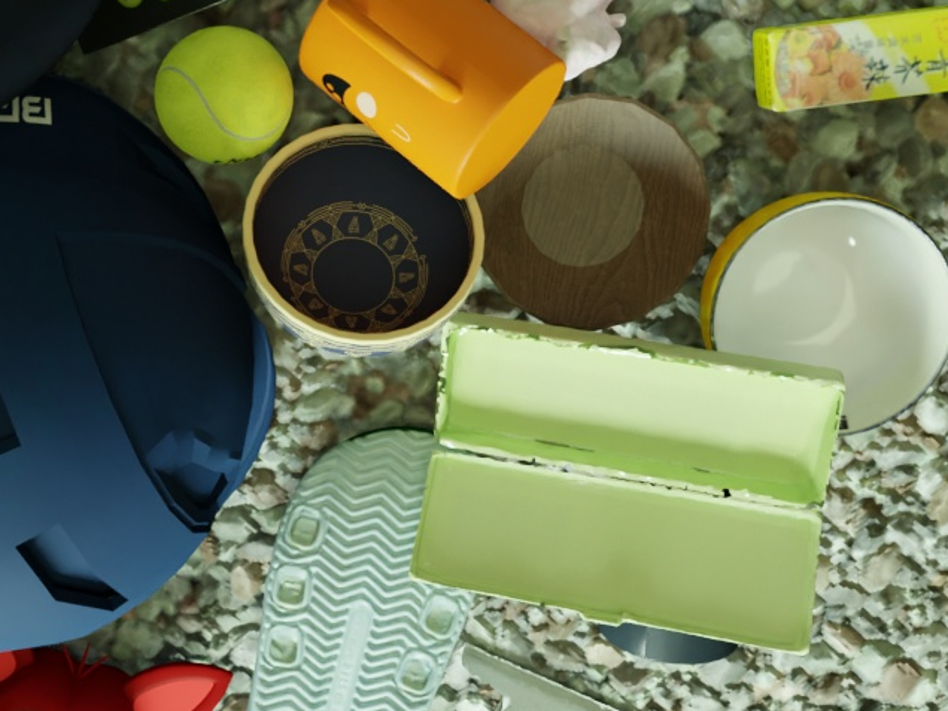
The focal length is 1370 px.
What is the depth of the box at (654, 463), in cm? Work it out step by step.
Edges: (429, 460), (819, 521)
Actual span ≈ 18.6 cm
Apparent span = √((819 - 429)² + (521 - 460)²) = 395 px
Distance = focal length · actual span / apparent span = 1370 · 18.6 / 395 = 64.5 cm
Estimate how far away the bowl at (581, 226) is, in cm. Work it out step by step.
Edges: (594, 95), (594, 330)
Actual span ≈ 11.7 cm
Apparent span = 330 - 95 = 235 px
Distance = focal length · actual span / apparent span = 1370 · 11.7 / 235 = 68.2 cm
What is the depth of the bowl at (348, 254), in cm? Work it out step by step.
Edges: (241, 239), (484, 239)
Actual span ≈ 11.7 cm
Apparent span = 484 - 241 = 243 px
Distance = focal length · actual span / apparent span = 1370 · 11.7 / 243 = 66.0 cm
